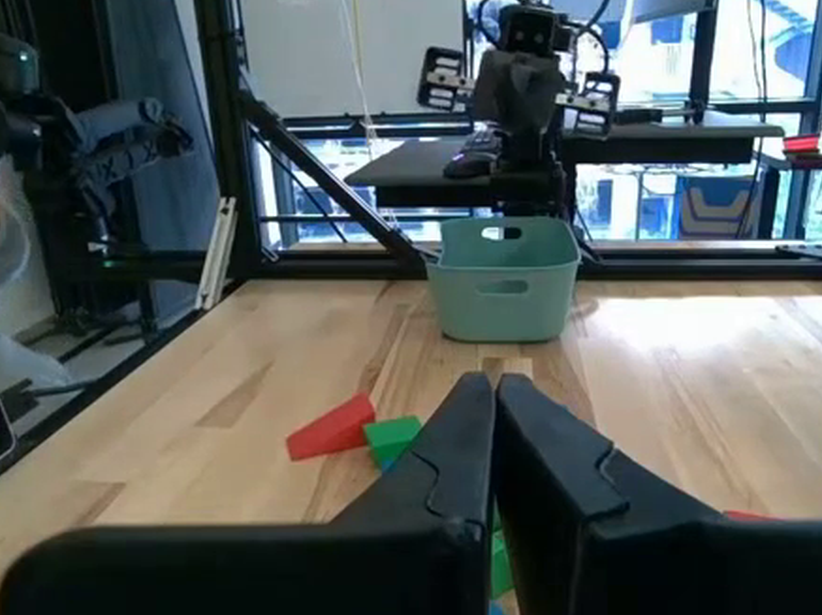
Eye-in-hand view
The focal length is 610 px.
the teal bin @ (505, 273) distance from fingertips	44.6 cm
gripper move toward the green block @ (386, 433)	4.6 cm to the left, 17.5 cm down, 25.4 cm forward
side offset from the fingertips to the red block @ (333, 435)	8.4 cm to the left
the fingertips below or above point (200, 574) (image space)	Above
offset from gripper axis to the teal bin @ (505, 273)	4.8 cm to the right, 12.1 cm down
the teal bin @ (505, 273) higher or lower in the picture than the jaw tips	Higher
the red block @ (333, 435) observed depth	42.5 cm
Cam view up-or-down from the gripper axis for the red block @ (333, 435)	Down
